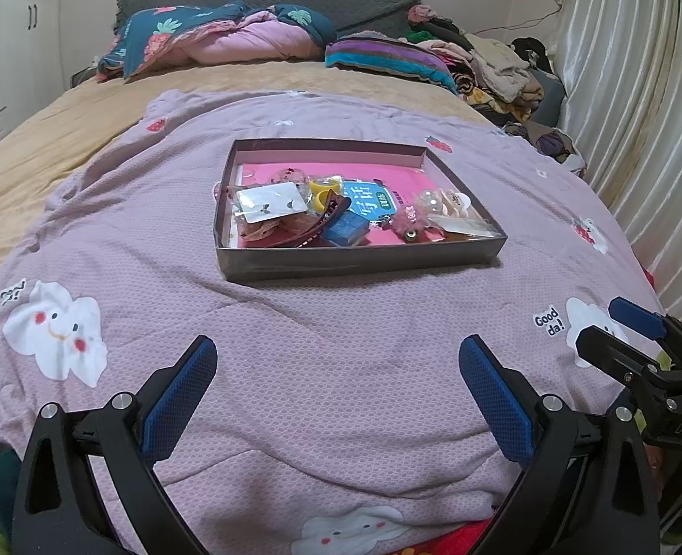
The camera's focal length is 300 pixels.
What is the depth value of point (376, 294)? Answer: It's roughly 26.9 cm from the lens.
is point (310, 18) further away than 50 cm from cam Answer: Yes.
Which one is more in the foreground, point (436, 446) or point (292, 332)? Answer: Looks like point (436, 446).
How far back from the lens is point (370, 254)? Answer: 25.8 cm, roughly.
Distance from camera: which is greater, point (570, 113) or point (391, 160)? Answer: It would be point (570, 113).
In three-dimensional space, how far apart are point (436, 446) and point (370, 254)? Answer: Somewhere around 16.7 cm.
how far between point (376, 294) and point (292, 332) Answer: It's about 8.6 cm.
